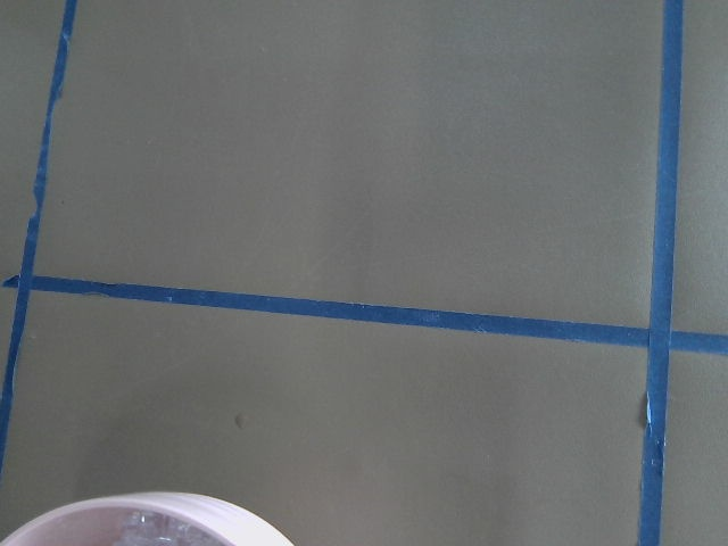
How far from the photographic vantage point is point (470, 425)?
0.969ft

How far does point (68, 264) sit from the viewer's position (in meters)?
0.360

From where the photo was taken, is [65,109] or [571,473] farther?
[65,109]

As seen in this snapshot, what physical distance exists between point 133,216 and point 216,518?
0.693 ft

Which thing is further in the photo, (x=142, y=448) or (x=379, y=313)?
(x=142, y=448)

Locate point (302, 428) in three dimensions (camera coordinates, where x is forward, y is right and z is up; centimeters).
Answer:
(31.5, -3.8, -9.4)

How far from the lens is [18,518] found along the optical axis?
346mm

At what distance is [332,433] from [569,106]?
235 millimetres

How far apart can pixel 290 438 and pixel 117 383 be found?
0.402 ft

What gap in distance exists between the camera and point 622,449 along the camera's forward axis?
27.8 cm

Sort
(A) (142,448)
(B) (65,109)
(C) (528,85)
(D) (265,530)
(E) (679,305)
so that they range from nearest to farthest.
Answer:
(D) (265,530) → (E) (679,305) → (C) (528,85) → (A) (142,448) → (B) (65,109)

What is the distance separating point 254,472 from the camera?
318mm

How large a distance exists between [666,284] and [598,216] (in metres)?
0.050

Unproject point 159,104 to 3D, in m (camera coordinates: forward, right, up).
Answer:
(0.359, -0.140, 0.114)

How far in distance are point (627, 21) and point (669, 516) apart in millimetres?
273

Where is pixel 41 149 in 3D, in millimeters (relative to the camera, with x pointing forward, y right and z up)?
(374, -231, 87)

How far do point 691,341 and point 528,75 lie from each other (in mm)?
174

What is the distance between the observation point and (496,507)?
0.945 feet

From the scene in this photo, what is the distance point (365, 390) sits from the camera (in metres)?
0.309

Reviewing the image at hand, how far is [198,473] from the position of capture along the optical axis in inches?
12.78

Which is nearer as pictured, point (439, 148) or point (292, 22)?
point (439, 148)

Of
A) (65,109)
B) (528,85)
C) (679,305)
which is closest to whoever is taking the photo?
(679,305)

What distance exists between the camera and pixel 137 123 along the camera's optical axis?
14.19 inches
